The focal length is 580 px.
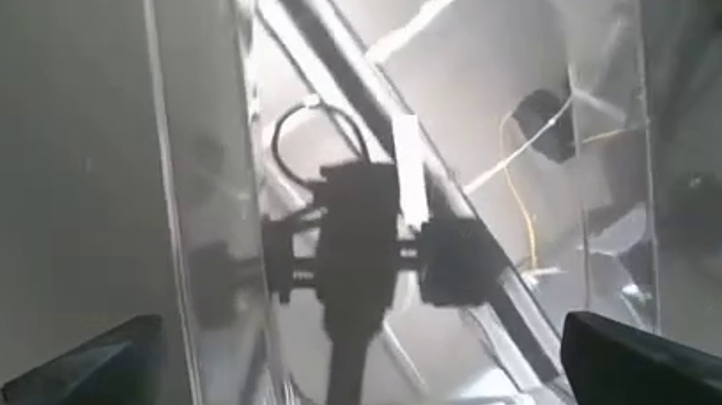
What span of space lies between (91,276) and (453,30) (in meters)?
0.164

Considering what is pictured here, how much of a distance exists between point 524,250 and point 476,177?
1.27 inches

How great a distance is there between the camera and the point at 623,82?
0.219m

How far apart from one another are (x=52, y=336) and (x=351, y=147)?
137 millimetres

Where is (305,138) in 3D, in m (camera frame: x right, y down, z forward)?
(-0.021, -0.023, 0.214)

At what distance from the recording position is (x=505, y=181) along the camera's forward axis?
0.713 feet

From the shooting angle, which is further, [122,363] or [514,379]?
[514,379]

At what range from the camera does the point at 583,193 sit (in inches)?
8.61

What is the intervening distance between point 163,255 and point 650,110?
18.7cm

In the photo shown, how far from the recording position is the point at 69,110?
0.211 meters

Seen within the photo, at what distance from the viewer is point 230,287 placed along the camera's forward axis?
21.4 cm

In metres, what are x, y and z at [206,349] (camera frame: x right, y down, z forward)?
(-0.059, 0.056, 0.213)

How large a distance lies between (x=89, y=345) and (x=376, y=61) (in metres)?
0.156

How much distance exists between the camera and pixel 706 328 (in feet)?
0.726

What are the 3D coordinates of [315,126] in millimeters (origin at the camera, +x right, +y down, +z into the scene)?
(-17, -28, 214)

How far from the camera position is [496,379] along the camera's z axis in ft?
0.715

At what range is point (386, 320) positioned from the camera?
216 mm

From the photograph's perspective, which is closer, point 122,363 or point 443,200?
point 122,363

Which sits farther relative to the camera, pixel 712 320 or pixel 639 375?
pixel 712 320

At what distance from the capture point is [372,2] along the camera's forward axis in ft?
0.704
